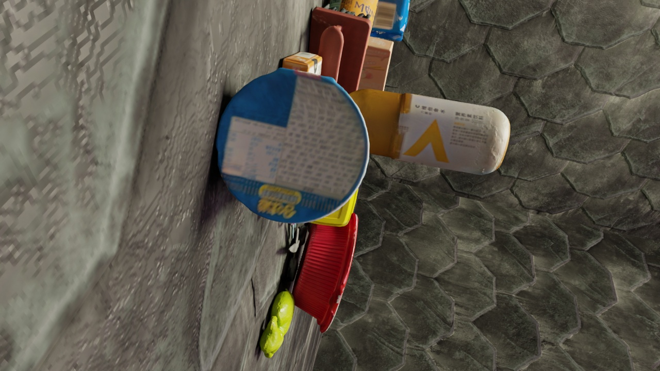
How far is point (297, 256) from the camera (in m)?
0.691
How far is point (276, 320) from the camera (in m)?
0.652
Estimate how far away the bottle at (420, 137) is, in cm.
47.6
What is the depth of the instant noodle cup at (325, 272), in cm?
74.5
